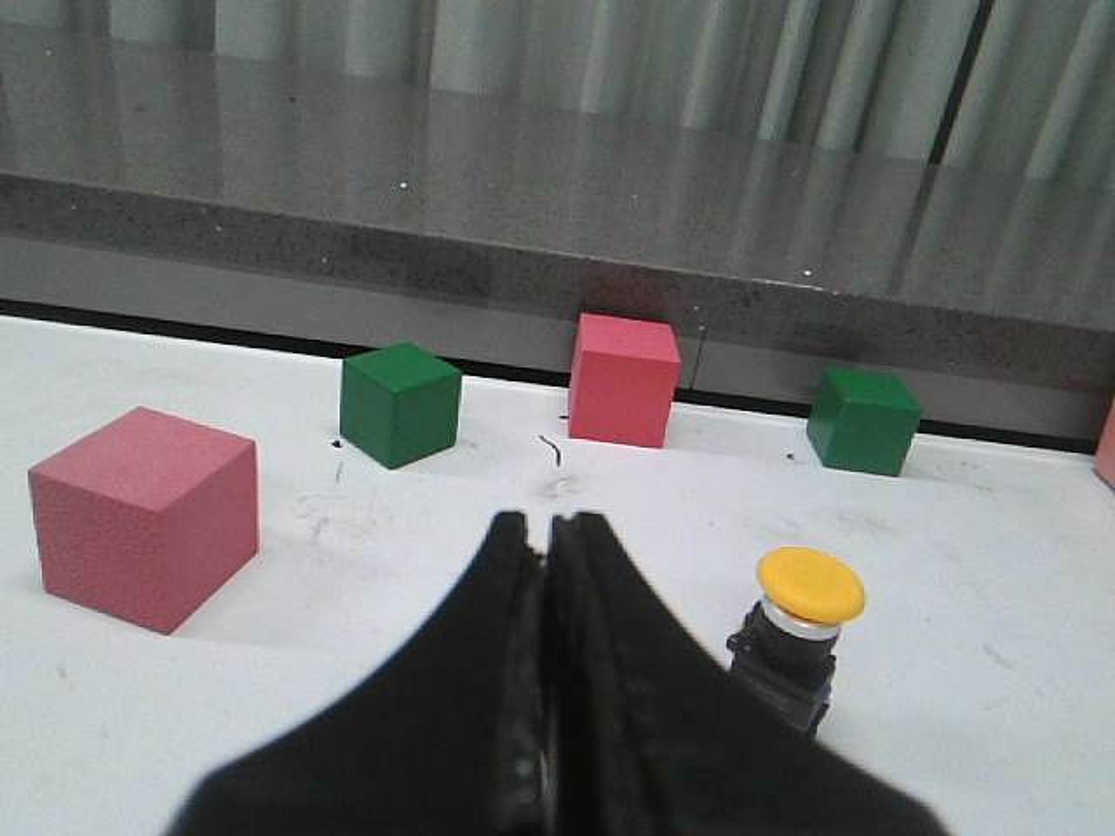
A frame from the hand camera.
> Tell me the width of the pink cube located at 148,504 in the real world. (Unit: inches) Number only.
3.7
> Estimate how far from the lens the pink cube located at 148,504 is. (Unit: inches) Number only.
12.5
